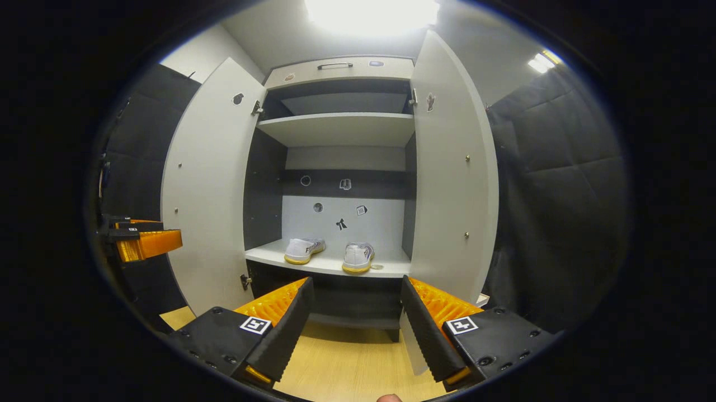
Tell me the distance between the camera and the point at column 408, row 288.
Maybe 12.6 cm.
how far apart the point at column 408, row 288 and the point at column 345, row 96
65.6 cm
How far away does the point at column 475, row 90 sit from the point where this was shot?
The depth is 13.4 cm.
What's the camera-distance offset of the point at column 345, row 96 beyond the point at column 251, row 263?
The gap is 7.8 cm.
